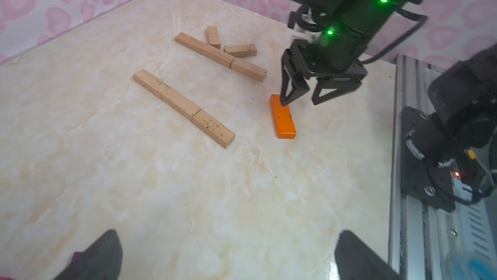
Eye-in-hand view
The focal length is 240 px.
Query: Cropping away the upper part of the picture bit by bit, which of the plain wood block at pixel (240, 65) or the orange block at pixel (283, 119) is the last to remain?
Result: the orange block
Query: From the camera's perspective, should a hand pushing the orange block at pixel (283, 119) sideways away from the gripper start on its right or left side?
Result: left
